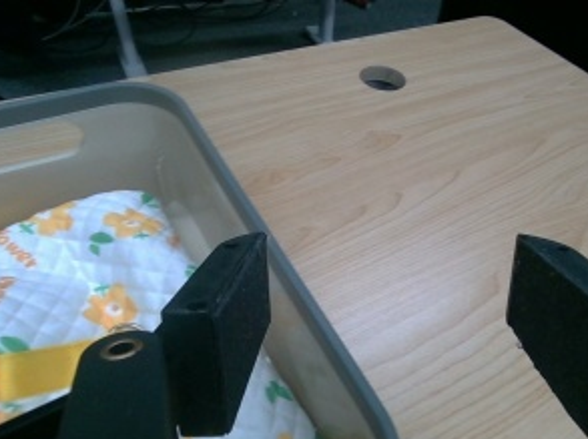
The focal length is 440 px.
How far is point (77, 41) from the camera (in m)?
1.60
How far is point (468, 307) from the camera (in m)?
0.28
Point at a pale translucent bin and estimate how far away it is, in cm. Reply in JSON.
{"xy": [23, 155], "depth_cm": 24.1}
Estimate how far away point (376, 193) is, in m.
0.34
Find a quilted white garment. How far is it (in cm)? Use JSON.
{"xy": [85, 267], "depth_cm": 23.5}
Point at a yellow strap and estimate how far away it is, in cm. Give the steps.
Location: (35, 371)
Edges: (40, 349), (46, 391)
Span in the image = sqrt((46 - 40)^2 + (391 - 349)^2) = 42 px
True span: about 1.9 cm
Depth = focal length * true span / span in the image = 440 * 1.9 / 42 = 19.9 cm
